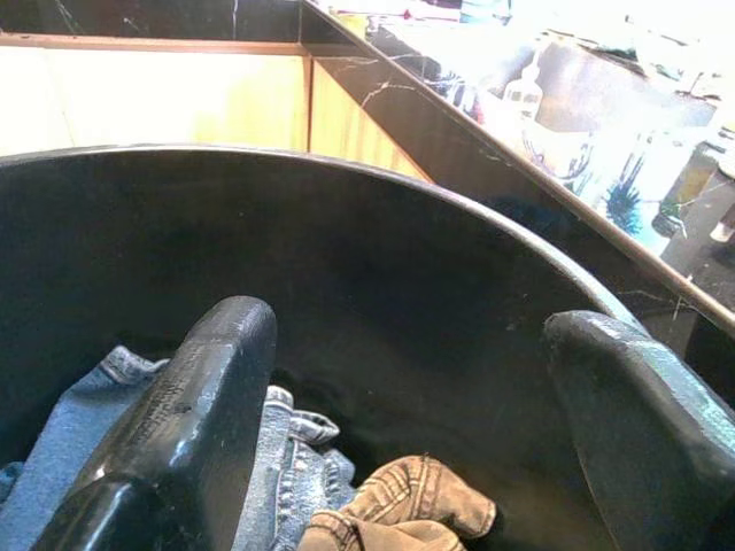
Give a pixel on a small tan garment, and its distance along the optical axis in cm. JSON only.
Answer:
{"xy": [403, 505], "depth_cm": 25.5}

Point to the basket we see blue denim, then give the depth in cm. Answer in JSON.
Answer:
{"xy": [287, 458], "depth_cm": 30.3}

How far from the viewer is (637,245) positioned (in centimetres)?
34.7

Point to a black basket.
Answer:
(380, 263)

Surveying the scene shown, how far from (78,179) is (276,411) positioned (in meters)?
0.187

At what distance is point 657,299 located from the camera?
336mm

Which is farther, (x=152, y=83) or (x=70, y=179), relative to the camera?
(x=152, y=83)

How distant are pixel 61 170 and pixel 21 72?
943 mm

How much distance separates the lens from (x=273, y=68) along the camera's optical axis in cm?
110.2

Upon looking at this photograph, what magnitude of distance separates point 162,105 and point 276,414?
0.982m

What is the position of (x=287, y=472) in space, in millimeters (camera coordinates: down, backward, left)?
(121, -289, 52)

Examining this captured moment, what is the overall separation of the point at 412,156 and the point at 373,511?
22.08 inches

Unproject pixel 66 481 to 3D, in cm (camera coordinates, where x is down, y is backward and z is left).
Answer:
(11.6, -26.3, 17.3)

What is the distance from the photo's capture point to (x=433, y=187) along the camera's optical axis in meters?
0.238

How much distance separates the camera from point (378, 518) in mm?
246

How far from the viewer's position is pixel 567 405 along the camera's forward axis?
9.4 centimetres

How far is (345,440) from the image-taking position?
32.6cm

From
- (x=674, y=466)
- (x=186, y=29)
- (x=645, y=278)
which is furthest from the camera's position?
(x=186, y=29)

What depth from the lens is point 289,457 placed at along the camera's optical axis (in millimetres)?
304

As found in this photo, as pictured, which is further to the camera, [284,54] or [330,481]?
[284,54]
